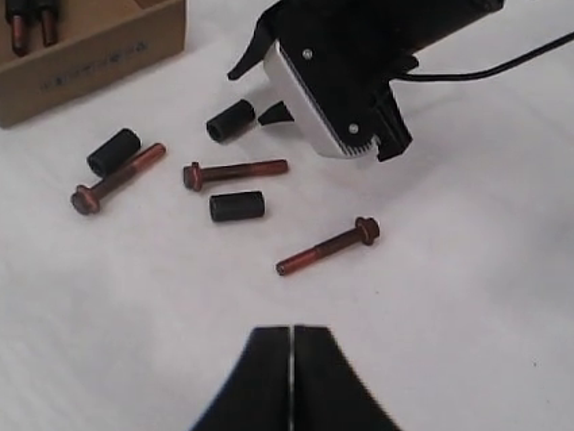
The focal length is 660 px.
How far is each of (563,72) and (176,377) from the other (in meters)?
0.409

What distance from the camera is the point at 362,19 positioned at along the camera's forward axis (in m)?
0.343

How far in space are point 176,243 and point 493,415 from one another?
0.215m

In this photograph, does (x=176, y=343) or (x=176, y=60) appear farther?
(x=176, y=60)

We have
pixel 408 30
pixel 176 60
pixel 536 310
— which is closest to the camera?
pixel 408 30

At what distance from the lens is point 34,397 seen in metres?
0.359

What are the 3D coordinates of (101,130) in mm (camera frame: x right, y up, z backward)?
(-128, 59, -461)

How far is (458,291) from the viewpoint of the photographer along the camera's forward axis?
0.433 metres

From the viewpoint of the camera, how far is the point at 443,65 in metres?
0.547

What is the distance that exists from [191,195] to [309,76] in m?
0.134

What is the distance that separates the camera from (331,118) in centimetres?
35.5

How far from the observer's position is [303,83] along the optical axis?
0.353 m

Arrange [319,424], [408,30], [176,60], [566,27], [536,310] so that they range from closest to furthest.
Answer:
[319,424] → [408,30] → [536,310] → [176,60] → [566,27]

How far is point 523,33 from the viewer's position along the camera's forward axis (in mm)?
585

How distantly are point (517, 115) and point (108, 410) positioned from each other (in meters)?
0.372

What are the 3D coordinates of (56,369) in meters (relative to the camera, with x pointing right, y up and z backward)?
(-0.126, -0.084, -0.369)

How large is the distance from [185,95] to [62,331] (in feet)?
0.644

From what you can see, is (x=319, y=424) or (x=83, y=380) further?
(x=83, y=380)

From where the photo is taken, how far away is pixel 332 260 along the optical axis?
43.2 cm

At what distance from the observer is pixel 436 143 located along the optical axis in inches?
19.63

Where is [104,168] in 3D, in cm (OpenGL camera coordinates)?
(-11.8, 3.1, -43.0)

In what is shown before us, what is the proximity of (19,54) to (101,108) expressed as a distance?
0.074 meters

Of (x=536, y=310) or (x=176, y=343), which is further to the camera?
(x=536, y=310)
